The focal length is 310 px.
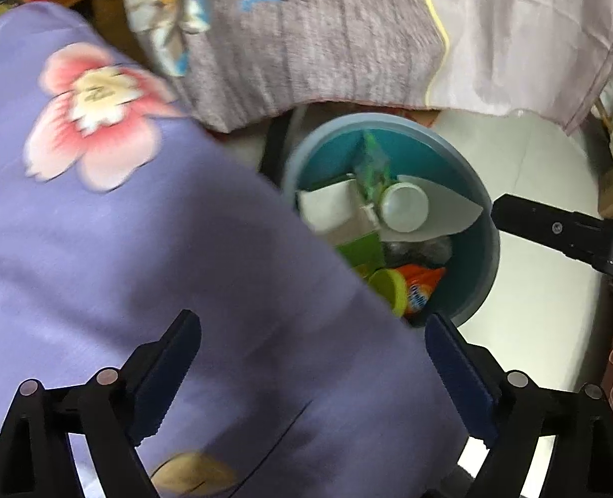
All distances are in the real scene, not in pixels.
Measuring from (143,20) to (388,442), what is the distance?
1.763 feet

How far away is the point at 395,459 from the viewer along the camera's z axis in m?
0.141

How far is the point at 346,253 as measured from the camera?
0.266 meters

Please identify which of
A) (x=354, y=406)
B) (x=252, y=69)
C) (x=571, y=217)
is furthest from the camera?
(x=252, y=69)

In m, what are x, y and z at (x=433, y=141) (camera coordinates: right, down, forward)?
(0.143, -0.121, 0.311)

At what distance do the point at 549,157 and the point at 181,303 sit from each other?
1492mm

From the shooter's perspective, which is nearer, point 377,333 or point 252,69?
point 377,333

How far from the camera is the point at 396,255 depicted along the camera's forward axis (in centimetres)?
31.6

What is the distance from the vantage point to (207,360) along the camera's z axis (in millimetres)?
144

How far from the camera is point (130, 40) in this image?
13.73 inches

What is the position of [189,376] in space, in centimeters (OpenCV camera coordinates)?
(-6.0, 6.6, 14.0)

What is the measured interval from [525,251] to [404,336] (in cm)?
88.6

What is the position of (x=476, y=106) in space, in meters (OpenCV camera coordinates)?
(0.302, -0.249, 0.446)

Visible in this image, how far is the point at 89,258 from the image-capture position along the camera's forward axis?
0.491 ft

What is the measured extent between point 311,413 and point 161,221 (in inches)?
5.21

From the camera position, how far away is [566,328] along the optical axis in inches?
28.67

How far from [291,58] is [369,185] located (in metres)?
0.167

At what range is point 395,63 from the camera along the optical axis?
0.313 meters

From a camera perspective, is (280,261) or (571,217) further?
(280,261)

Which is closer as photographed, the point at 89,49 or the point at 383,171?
the point at 89,49

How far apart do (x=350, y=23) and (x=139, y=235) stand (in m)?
0.327

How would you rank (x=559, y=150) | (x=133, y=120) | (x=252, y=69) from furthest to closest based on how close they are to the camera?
(x=559, y=150) → (x=252, y=69) → (x=133, y=120)

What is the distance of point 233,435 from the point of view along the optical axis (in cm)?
13.5
